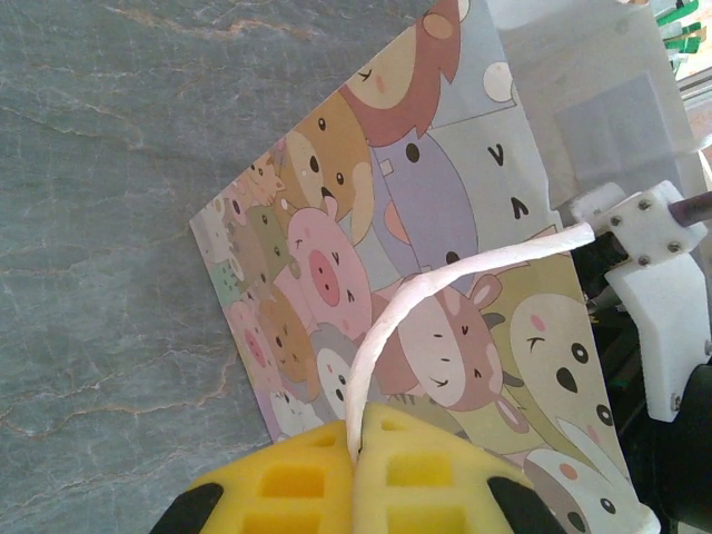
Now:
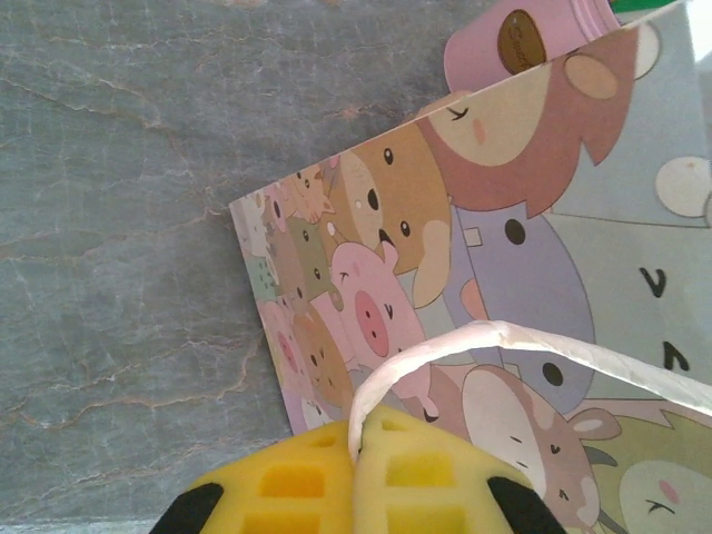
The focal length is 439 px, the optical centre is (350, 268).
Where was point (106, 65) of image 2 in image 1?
[92, 91]
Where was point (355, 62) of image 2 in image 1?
[325, 90]
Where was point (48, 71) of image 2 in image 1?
[37, 97]
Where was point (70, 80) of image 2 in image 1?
[58, 105]
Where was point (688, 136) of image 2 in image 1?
moved
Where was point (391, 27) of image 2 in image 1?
[357, 58]
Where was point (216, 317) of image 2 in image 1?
[196, 327]
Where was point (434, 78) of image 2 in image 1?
hidden
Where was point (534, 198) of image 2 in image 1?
moved
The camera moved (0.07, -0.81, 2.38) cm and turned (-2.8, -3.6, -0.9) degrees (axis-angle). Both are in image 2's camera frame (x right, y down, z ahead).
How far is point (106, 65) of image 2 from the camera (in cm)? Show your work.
Same point in image 1: (92, 91)
Lens distortion: small
Corrected for the turn = (92, 91) rotated by (2.8, 3.6, 0.9) degrees = (126, 68)
Shift in x = 126 - 106 = 20 px
Pixels from centre = 126 - 350 = -224 px
Depth = (focal length * move right - pixels from centre * move ahead) / shift = (439 * 0.07 - (-224) * 2.38) / 20 = (30.73 - (-533.12)) / 20 = 563.85 / 20 = 28.2 cm
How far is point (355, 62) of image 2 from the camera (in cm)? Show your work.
Same point in image 1: (325, 90)
Lens distortion: small
Corrected for the turn = (325, 90) rotated by (2.8, 3.6, 0.9) degrees = (355, 65)
Shift in y = 65 - 62 = 3 px, too small to triangulate
Depth ≈ 38.1 cm
